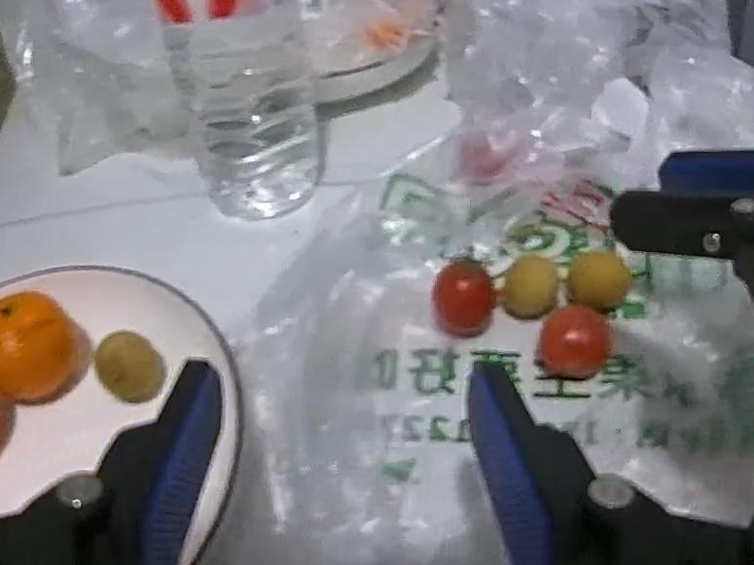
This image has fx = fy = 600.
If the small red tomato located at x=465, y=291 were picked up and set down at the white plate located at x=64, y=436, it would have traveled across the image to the left.
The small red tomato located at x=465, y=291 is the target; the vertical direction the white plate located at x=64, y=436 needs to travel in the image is up.
